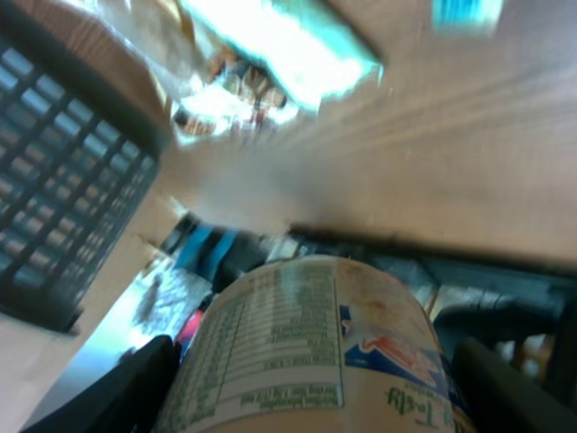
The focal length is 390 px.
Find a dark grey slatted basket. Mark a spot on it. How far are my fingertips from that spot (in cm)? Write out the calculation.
Where the fingertips would meet: pixel (324, 357), depth ≈ 9.5 cm
Dark grey slatted basket: pixel (52, 148), depth ≈ 44.1 cm
Forward = object depth − fingertip depth = 44.1 − 9.5 = 34.6 cm
Right of the fingertips ≈ -31.1 cm
Down from the fingertips ≈ -11.0 cm
Total distance = √(forward² + right² + down²) = √(34.6² + (-31.1)² + (-11.0)²) = 47.8 cm
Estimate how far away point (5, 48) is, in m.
0.415
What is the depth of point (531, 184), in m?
0.270
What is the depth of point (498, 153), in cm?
26.2
